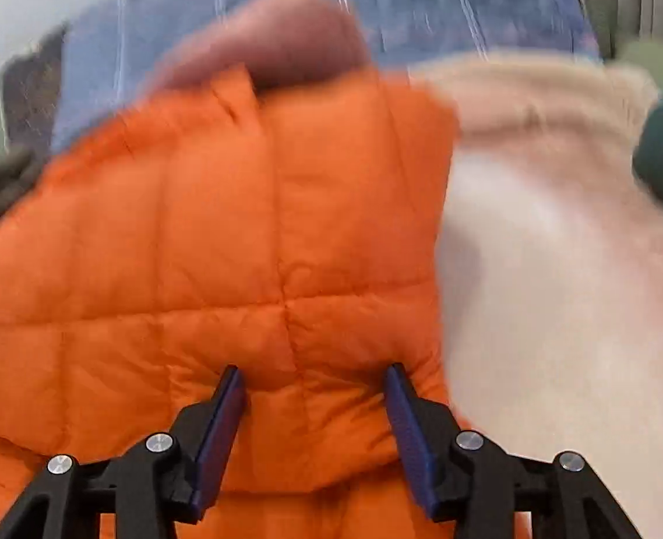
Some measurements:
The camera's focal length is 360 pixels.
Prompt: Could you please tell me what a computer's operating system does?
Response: An operating system manages a computer's hardware and lets other programs run on it.

Prompt: depth check: the spot at (572, 119) beyond the spot at (201, 81)?
Response: yes

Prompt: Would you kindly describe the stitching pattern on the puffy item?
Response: Its stitched lines cross one another, dividing the surface into roughly rectangular padded sections.

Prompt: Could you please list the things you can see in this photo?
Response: I can see a quilted orange item, two dark gripper fingers, some blue fabric, a pale cream and pinkish fabric, and a blurry skin-toned shape near the top.

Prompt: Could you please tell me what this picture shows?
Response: It shows a close view of a padded orange fabric item in front of a two-fingered gripper, with blue and pale fabrics lying around it.

Prompt: Compute the depth of the point located at (207, 253) in camera coordinates. (in cm) Roughly is fine.
Response: 13

Prompt: Camera-to-spot at (242, 250) range (cm)? Roughly is fine.
Response: 12

Prompt: Camera-wise, the spot at (175, 285) or the spot at (286, 38), which is closer?
Response: spot at (175, 285)

